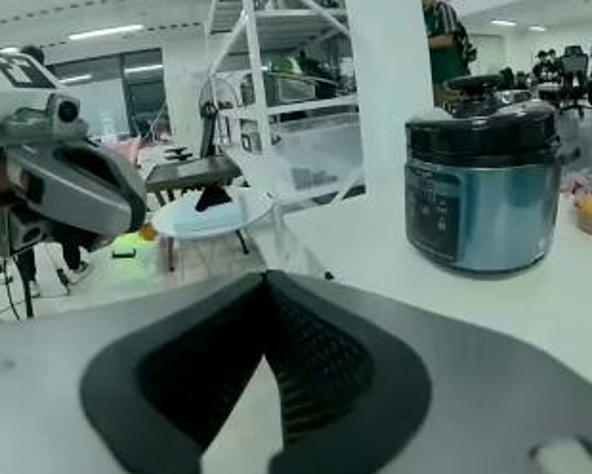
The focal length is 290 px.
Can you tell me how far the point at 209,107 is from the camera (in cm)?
256.1

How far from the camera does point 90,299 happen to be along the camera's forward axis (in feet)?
5.623

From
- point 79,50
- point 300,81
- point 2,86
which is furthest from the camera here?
point 79,50

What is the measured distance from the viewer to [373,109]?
1.116 m

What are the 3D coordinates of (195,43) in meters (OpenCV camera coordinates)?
(-1.909, -3.559, 4.370)

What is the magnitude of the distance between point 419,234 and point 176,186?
166.7cm

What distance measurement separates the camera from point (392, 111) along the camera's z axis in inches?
41.50

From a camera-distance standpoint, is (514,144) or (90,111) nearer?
(514,144)

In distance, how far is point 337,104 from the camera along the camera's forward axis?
3.976ft

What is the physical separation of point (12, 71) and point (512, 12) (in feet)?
26.767

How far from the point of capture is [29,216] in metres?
0.170

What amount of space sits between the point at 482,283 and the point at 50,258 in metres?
2.967

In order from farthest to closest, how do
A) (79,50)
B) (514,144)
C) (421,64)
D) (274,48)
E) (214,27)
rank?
1. (79,50)
2. (214,27)
3. (274,48)
4. (421,64)
5. (514,144)

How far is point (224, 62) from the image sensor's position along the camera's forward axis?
1.953 metres

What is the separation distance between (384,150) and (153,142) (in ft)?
17.987

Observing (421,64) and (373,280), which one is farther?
(421,64)

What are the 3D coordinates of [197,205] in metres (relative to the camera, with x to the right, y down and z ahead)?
(-0.361, -0.104, 1.034)

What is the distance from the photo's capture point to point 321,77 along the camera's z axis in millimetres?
1210

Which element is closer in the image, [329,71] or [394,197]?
[394,197]

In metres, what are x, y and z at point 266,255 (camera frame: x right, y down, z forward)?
(-0.170, 0.108, 1.725)

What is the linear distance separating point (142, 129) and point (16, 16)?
123.73 inches

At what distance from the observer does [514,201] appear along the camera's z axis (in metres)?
0.350

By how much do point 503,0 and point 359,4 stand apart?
642.9cm
